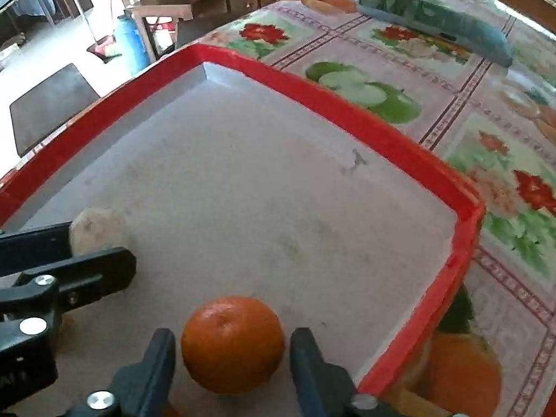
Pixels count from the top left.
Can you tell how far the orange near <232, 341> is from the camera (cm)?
10
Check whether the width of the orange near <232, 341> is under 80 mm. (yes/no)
Yes
